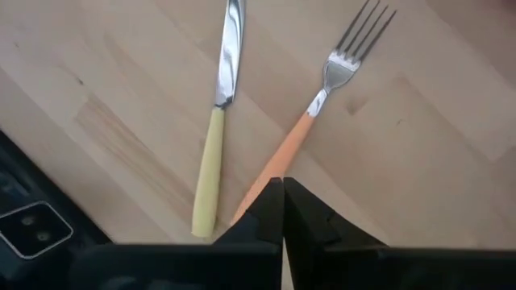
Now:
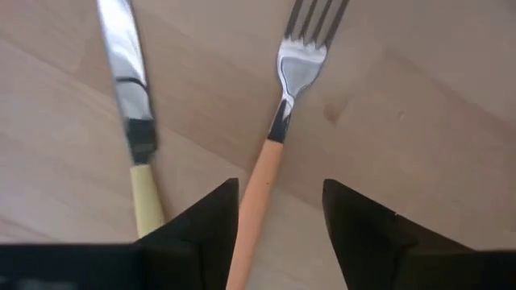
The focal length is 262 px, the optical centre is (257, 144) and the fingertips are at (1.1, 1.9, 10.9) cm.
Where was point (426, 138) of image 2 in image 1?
[414, 142]
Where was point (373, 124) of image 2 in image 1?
[379, 123]
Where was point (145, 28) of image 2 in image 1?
[248, 26]
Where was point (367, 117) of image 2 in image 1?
[376, 116]
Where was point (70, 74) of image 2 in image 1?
[195, 44]
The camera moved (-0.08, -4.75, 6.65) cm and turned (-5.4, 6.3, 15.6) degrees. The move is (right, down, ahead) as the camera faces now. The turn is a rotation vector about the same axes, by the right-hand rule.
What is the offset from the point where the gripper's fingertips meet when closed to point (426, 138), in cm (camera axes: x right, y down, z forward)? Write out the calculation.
Match in image 1: (414, 142)
Lens distortion: small
With the camera's turn undone = (414, 142) rotated by (5.4, -6.3, -15.6) degrees = (370, 82)
Disparity in x = 370 - 426 = -56 px
Pixels from centre = 370 - 257 = 113 px
Depth = (focal length * move right - pixels from centre * move ahead) / disparity = (262 * (-0.08) - 113 * 6.65) / (-56) = (-20.96 - 751.45) / (-56) = -772.41 / (-56) = 13.8 cm
Right of the camera = (x - centre x) * depth / focal length = (426 - 257) * 13.8 / 262 = 8.9 cm
Down from the camera = (y - centre y) * depth / focal length = (138 - 144) * 13.8 / 262 = -0.3 cm
Offset = (right, down, depth) - fingertips = (8.9, -0.3, 13.8) - (1.1, 1.9, 10.9) = (7.8, -2.2, 2.9) cm
Between the fingers? no
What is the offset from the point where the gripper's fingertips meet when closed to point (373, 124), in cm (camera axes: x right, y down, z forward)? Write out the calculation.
Match in image 1: (379, 123)
Lens distortion: small
With the camera's turn undone = (379, 123) rotated by (5.4, -6.3, -15.6) degrees = (335, 72)
Disparity in y = 72 - 124 = -52 px
Pixels from centre = 72 - 144 = -72 px
Depth = (focal length * move down - pixels from centre * move ahead) / disparity = (262 * (-4.75) - (-72) * 6.65) / (-52) = (-1244.5 - (-478.8)) / (-52) = -765.7 / (-52) = 14.7 cm
Right of the camera = (x - centre x) * depth / focal length = (373 - 257) * 14.7 / 262 = 6.5 cm
Down from the camera = (y - centre y) * depth / focal length = (124 - 144) * 14.7 / 262 = -1.1 cm
Offset = (right, down, depth) - fingertips = (6.5, -1.1, 14.7) - (1.1, 1.9, 10.9) = (5.4, -3.0, 3.8) cm
Between the fingers? no
